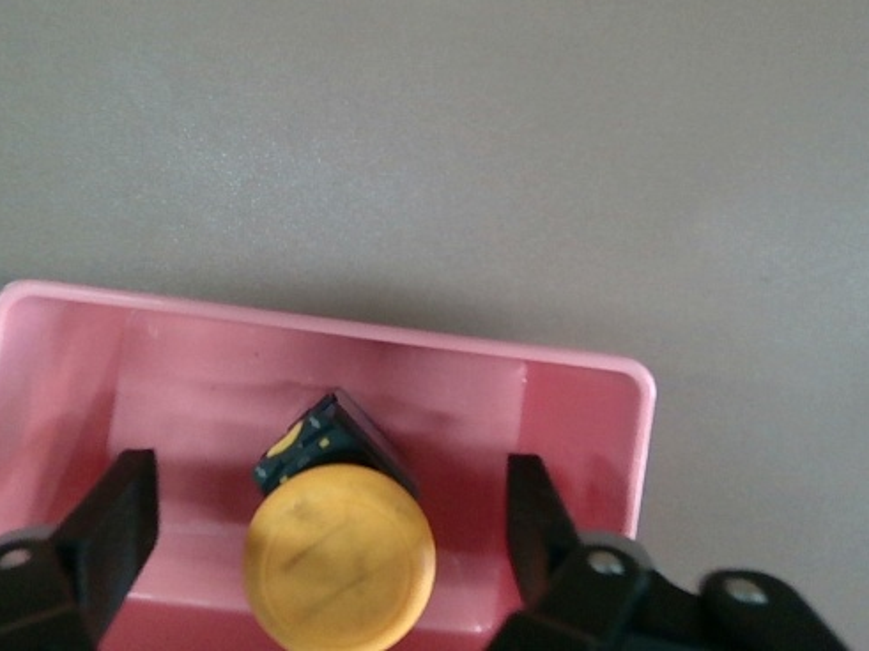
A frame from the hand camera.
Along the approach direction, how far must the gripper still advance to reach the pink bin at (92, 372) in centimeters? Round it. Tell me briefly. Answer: 3cm along the approach axis.
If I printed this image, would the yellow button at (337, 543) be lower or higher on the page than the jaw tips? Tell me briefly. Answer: In the image, the yellow button at (337, 543) appears lower than the jaw tips.
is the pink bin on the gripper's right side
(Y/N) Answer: N
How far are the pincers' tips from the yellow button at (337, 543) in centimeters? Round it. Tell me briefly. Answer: Estimated at 3cm.
